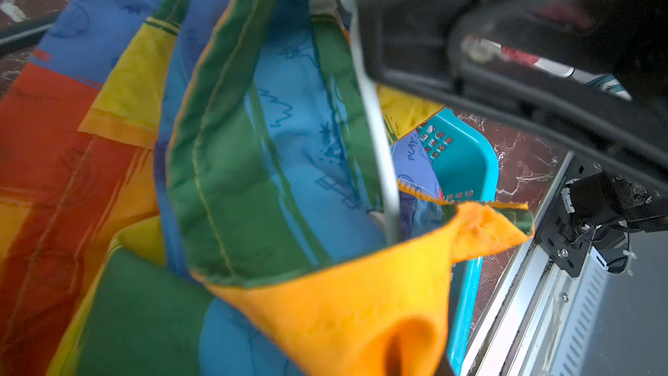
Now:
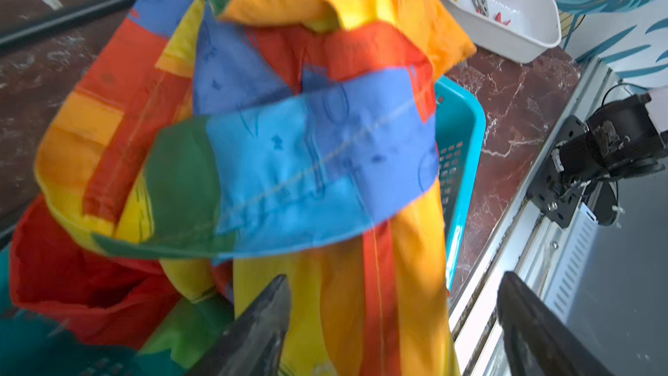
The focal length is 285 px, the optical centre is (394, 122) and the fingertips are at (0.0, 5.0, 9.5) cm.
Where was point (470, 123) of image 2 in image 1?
[482, 172]
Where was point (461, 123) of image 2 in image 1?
[471, 167]
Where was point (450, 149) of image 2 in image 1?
[458, 197]
